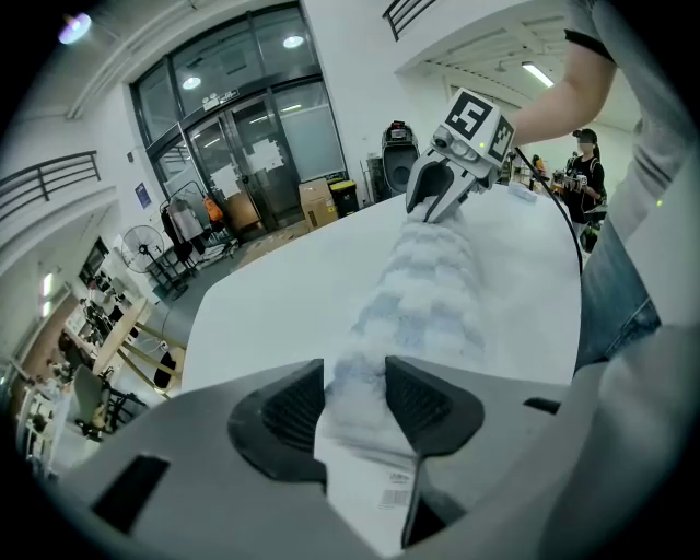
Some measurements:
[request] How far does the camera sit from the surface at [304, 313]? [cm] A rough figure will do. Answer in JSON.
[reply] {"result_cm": 22}
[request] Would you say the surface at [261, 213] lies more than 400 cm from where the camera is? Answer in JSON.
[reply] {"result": false}
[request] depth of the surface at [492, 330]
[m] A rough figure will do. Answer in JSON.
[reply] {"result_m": 0.14}
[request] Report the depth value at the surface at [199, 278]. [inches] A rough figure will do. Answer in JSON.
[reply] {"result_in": 97}
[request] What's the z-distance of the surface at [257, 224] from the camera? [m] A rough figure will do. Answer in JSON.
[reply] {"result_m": 3.00}
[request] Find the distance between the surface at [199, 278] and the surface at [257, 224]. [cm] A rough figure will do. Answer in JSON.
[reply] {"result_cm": 154}
